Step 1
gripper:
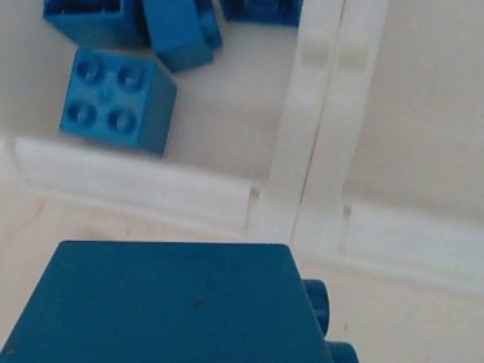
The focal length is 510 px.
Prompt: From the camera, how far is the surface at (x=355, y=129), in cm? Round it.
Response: roughly 14 cm

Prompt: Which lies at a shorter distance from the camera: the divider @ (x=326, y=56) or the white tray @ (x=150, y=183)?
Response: the divider

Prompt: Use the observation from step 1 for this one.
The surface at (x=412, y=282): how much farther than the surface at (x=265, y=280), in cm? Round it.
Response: roughly 13 cm

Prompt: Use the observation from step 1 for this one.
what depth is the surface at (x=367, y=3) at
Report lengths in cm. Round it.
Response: roughly 14 cm

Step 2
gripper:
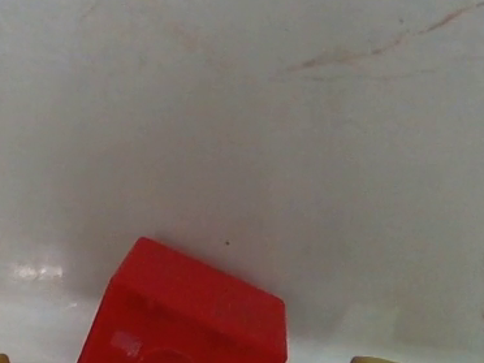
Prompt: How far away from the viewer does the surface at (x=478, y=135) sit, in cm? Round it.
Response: roughly 10 cm

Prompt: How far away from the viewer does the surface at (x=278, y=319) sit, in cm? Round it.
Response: roughly 10 cm

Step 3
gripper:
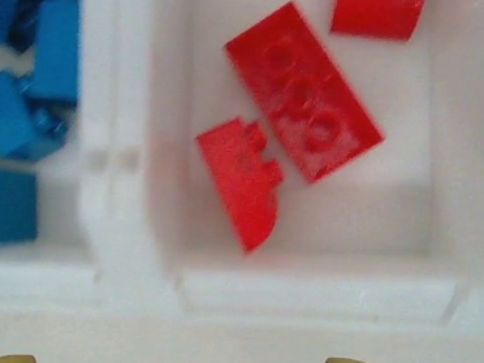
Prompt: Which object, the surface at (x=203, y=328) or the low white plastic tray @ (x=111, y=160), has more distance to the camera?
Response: the surface at (x=203, y=328)

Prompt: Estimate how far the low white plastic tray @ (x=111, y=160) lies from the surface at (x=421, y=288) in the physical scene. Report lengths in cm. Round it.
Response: roughly 11 cm

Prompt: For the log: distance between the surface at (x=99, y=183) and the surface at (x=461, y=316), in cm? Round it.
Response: roughly 12 cm

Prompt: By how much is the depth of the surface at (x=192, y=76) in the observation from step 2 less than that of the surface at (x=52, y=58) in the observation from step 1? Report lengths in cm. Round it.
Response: 11 cm

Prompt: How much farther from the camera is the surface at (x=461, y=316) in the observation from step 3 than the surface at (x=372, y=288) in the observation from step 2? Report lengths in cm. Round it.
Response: 7 cm

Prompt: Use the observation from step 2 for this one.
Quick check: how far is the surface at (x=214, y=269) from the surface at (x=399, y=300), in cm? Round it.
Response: roughly 4 cm

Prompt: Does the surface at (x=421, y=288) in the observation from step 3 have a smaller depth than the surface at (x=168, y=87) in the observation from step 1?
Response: yes

